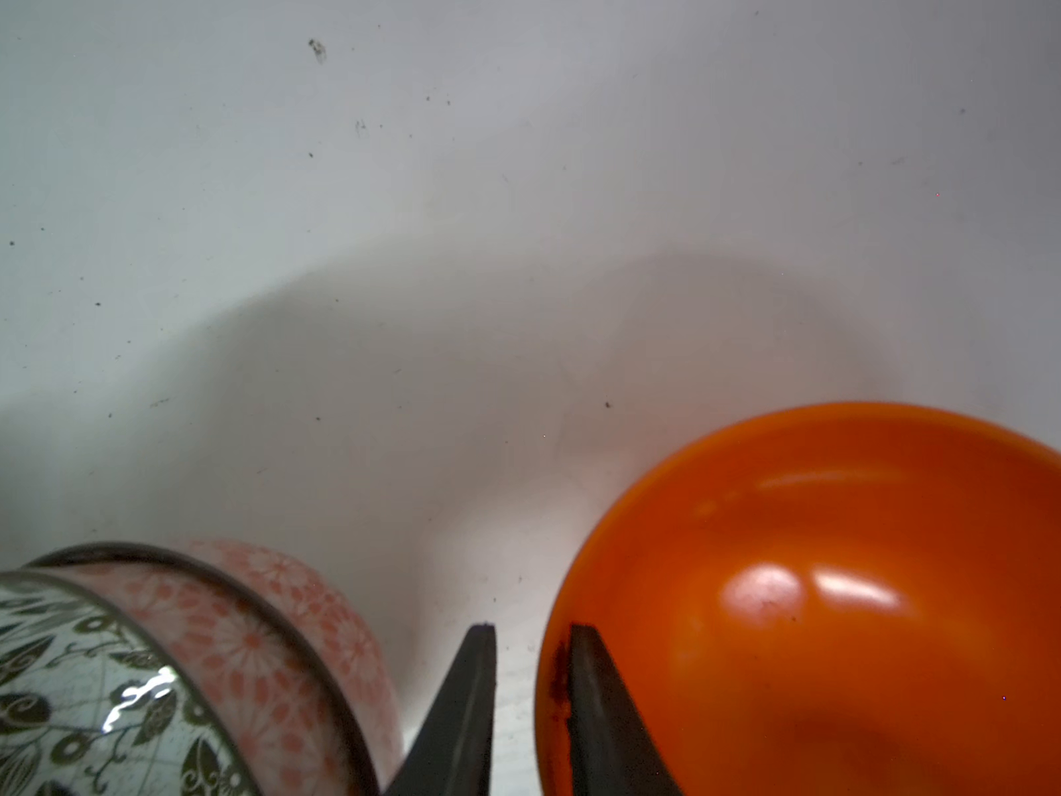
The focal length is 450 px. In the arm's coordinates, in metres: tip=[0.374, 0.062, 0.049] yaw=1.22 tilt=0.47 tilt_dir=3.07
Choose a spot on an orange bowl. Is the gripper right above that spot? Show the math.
Orange bowl: pixel (847, 586)
Going straight down, the gripper lands at: (524, 650)
Gap right in the picture ≈ 0.073 m
Gap up in the picture ≈ 0.011 m
Picture right, in the arm's axes = (cos(yaw), sin(yaw)) = (cos(1.22), sin(1.22)) = (0.344, 0.939)
Picture up, in the arm's axes = (-sin(yaw), cos(yaw)) = (-0.939, 0.344)
Move = gap right × picture right + gap up × picture up = 0.073 × (0.344, 0.939) + 0.011 × (-0.939, 0.344) = (0.015, 0.072) m
Target = tip + move = (0.374, 0.062) + (0.015, 0.072) = (0.389, 0.134) m
Length of the move = √(0.015² + 0.072²) = 0.074 m
Lined up (within 0.02 m)? 0.074 ≥ 0.02, so no
